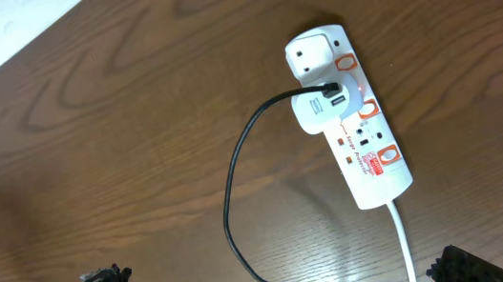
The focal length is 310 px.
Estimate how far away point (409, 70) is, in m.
0.337
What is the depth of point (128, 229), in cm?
47.5
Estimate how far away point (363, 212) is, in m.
0.369
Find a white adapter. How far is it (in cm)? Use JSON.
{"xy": [321, 53], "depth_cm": 32.8}
